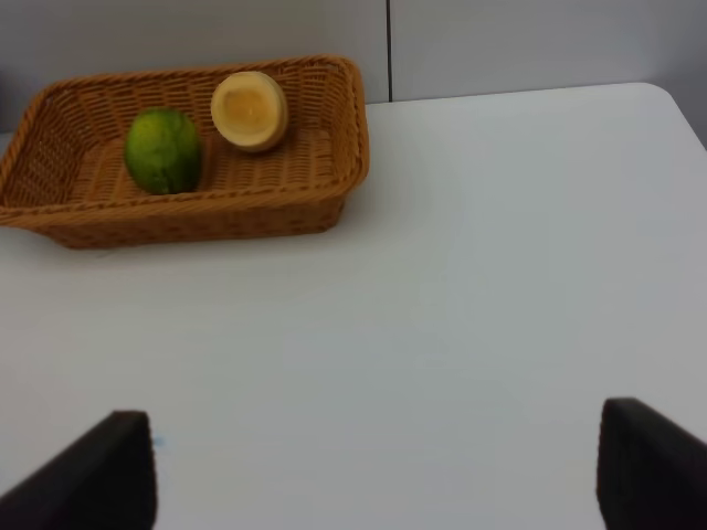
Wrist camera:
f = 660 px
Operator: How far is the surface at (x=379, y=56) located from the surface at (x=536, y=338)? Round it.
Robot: 12 inches.
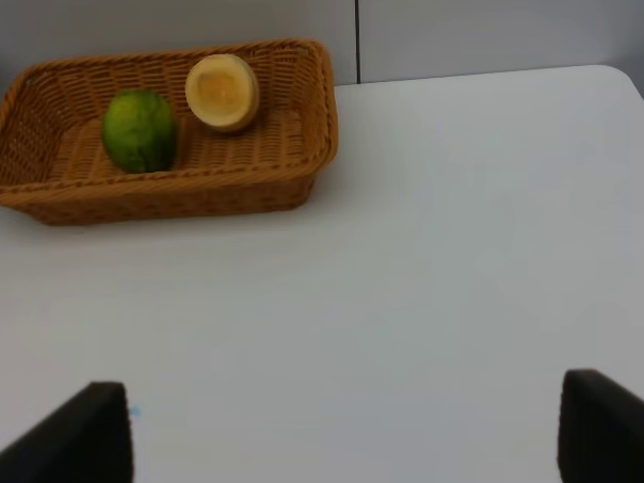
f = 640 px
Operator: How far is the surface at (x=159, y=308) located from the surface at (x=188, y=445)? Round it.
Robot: 5 inches.
